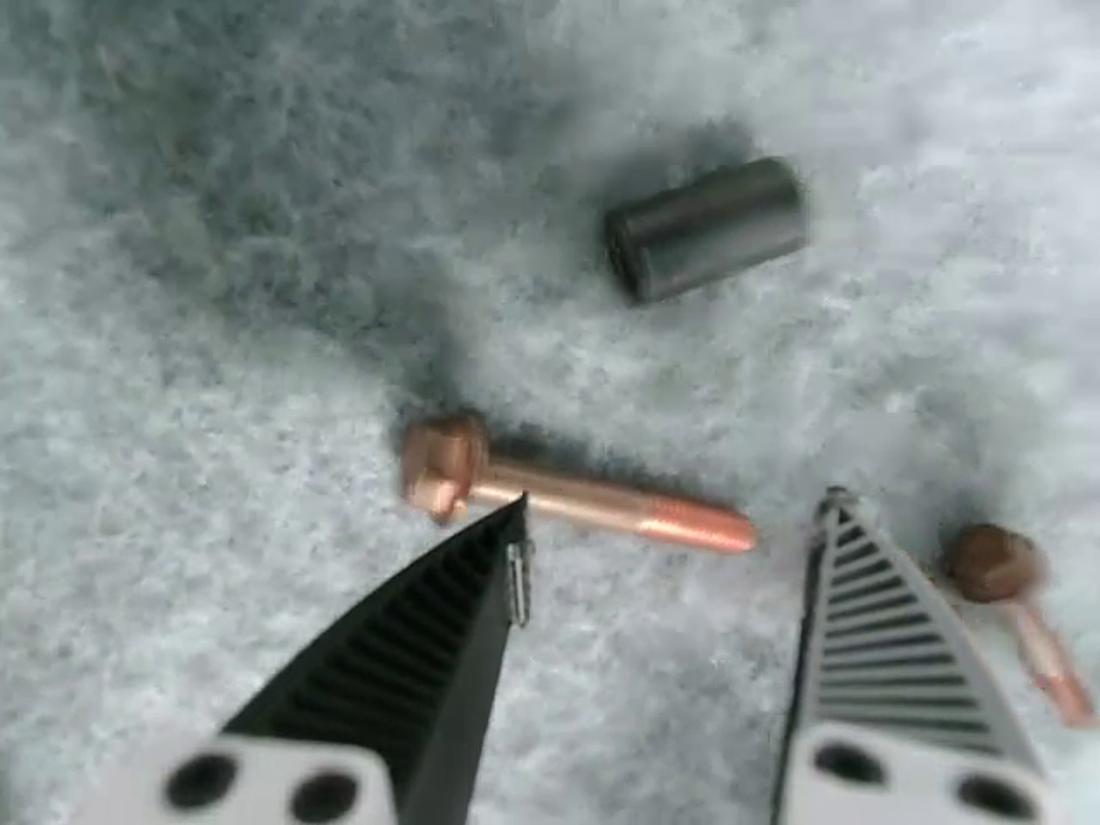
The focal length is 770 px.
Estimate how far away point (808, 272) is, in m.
0.158
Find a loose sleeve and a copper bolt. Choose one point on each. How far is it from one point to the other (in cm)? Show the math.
Loose sleeve: pixel (705, 229), depth ≈ 13.5 cm
Copper bolt: pixel (576, 499), depth ≈ 14.6 cm
Offset across the image ≈ 5.3 cm
Depth offset = 14.6 − 13.5 = 1.1 cm
Straight-line distance = √(offset across the image² + depth offset²) = √(5.3² + 1.1²) = 5.4 cm
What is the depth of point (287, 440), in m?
0.133
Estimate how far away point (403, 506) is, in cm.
14.2
